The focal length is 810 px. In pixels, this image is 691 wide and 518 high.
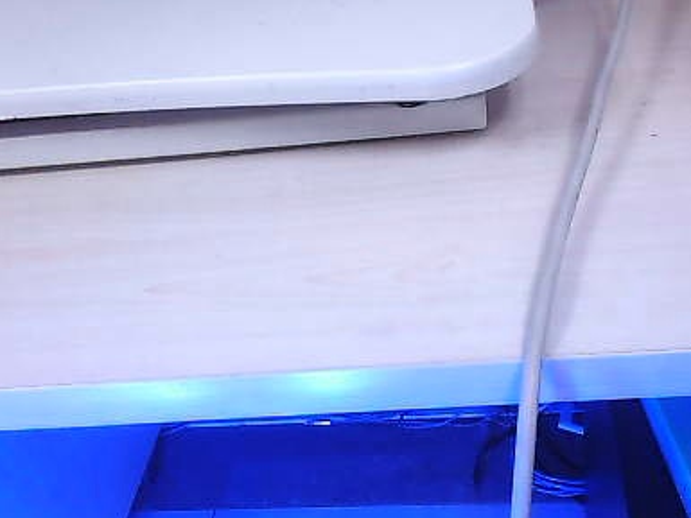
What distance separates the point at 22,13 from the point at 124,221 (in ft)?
0.647

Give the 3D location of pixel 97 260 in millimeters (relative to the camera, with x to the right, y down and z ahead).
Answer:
(-119, 1, 404)

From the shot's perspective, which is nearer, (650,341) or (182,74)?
(650,341)

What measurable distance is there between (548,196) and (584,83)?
114mm

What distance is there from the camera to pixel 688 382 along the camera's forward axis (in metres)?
0.303

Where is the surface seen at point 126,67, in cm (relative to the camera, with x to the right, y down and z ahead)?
(-11.6, -10.2, 44.0)

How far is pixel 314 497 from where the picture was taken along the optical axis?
1.072 m

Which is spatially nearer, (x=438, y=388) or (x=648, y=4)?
(x=438, y=388)

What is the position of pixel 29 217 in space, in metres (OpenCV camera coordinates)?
(-0.167, -0.022, 0.445)

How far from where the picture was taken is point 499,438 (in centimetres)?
109.2

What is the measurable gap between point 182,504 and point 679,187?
35.15 inches

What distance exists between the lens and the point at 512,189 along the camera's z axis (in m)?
0.392

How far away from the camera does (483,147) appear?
0.425 meters

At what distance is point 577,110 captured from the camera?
439mm

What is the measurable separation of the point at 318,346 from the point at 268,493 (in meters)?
0.808

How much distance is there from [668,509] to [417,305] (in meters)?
0.356

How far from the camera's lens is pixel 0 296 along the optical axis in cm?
39.5

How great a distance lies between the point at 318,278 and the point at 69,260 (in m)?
0.129

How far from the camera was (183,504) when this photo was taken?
1.101 m

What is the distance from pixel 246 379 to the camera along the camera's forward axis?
330 mm

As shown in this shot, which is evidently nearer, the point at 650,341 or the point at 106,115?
the point at 650,341
